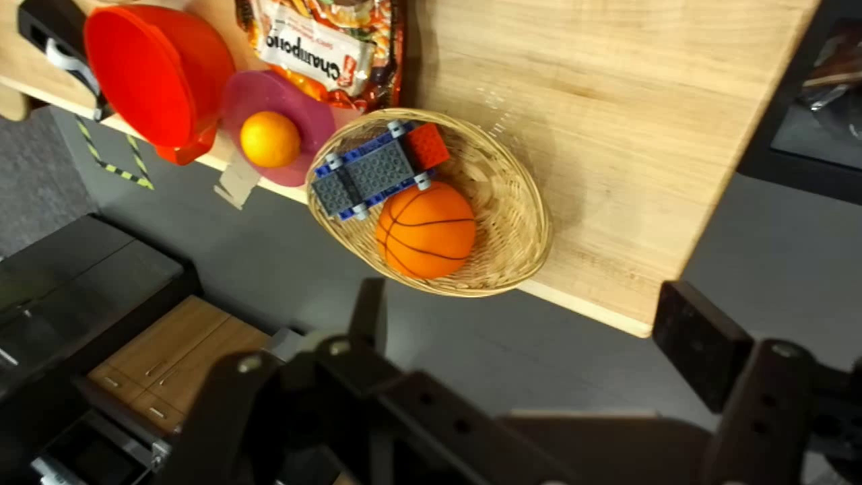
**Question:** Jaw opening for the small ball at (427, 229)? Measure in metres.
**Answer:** About 0.085 m

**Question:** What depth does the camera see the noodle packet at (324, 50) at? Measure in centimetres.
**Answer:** About 39.6 cm

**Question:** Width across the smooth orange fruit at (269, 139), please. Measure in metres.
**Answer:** About 0.057 m

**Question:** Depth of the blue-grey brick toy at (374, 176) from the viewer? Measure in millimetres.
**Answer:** About 393 mm

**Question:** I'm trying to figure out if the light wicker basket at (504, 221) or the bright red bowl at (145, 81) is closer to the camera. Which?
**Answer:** The light wicker basket

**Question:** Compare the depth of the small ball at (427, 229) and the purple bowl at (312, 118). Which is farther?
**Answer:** The purple bowl

